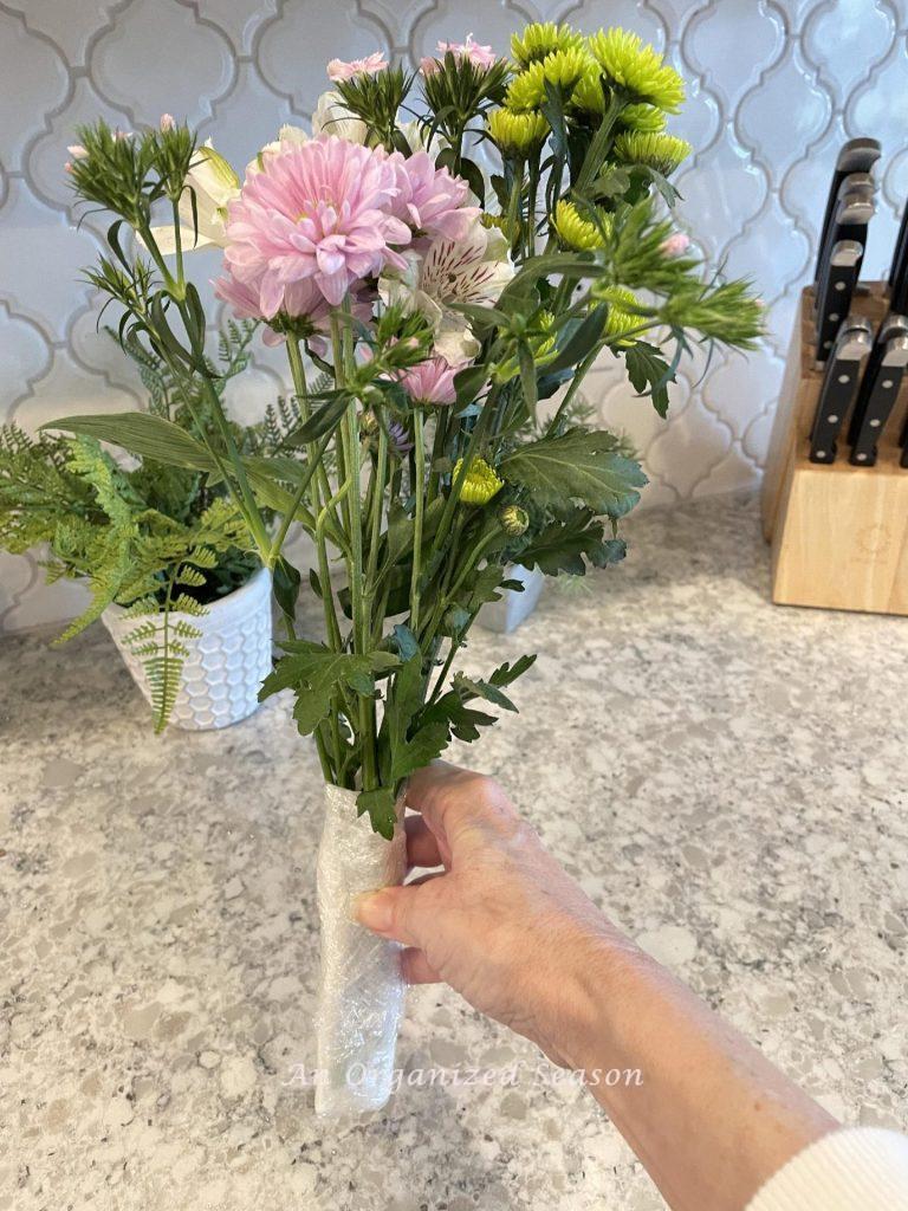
I'm curious how wide the bouquet of flowers is.
(A) 0.060 m
(B) 0.030 m
(C) 0.233 m
(D) 0.118 m
(C) 0.233 m

In this image, is the green leaf at pixel x=142, y=438 narrower than 0.0086 m?
(A) No
(B) Yes
(A) No

how wide would u say the pink chrysanthemum flower at pixel x=313, y=220 is
(A) 0.070 m
(B) 0.021 m
(C) 0.039 m
(A) 0.070 m

Could you tell me how long the bouquet of flowers is in the real world?
(A) 0.058 m
(B) 0.116 m
(C) 0.457 m
(D) 0.230 m
(C) 0.457 m

